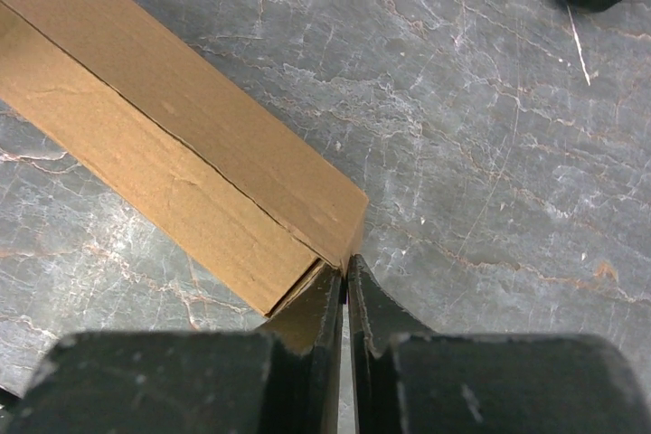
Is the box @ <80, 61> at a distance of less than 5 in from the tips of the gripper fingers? Yes
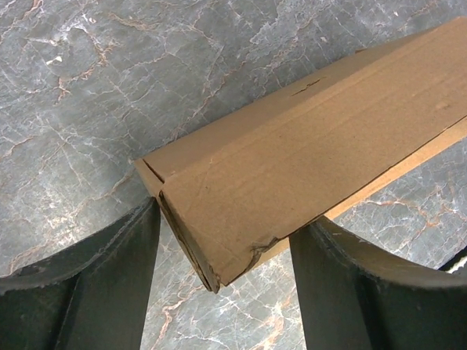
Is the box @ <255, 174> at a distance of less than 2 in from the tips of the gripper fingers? Yes
